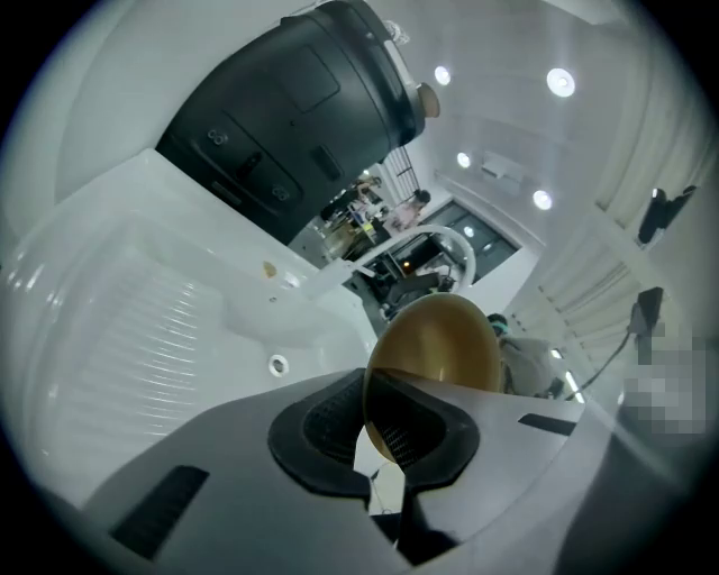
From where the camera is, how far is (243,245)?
280 mm

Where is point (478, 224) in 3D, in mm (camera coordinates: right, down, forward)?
(3850, -2135, 5020)

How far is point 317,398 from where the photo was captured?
0.07 meters

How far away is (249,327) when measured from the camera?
0.33 m

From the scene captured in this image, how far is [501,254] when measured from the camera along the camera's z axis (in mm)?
4357

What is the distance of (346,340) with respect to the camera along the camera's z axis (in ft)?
1.75

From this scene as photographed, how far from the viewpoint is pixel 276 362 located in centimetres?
38.6

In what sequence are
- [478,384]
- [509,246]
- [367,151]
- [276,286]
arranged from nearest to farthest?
[478,384] < [276,286] < [367,151] < [509,246]

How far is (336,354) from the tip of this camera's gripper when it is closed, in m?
0.45

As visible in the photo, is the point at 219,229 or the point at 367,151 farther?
the point at 367,151

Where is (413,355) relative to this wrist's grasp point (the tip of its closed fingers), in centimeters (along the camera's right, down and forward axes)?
(3.2, 0.3, 2.1)

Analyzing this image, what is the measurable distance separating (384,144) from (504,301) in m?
4.80

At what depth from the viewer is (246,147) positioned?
0.31 m

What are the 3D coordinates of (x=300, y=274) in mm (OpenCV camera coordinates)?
(-158, -30, 406)

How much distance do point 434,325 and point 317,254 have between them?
2176 mm

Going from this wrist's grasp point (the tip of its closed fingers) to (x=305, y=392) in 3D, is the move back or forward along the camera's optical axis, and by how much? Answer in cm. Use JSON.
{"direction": "back", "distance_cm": 3.9}

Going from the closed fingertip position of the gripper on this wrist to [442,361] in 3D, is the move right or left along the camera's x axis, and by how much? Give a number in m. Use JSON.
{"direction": "right", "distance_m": 0.059}

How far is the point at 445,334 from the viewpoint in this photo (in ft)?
0.43

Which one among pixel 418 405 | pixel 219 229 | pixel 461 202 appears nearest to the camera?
pixel 418 405

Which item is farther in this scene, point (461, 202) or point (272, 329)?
point (461, 202)

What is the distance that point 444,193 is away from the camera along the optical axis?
18.824 ft

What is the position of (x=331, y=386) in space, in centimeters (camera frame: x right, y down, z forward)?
(-1.7, 5.1, 7.8)

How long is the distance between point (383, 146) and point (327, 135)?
194mm

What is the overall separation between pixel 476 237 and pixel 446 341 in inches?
245.48

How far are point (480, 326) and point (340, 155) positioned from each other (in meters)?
0.54

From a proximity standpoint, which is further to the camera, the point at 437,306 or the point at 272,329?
the point at 272,329

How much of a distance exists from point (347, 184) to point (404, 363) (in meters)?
0.59
